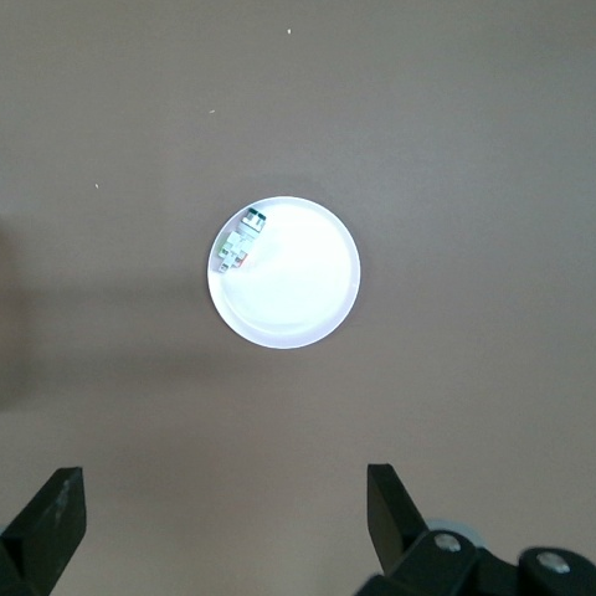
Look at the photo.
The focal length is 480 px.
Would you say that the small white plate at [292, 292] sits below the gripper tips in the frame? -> no
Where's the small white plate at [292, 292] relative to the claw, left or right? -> right
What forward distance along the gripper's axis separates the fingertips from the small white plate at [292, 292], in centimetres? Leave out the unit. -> 43.9
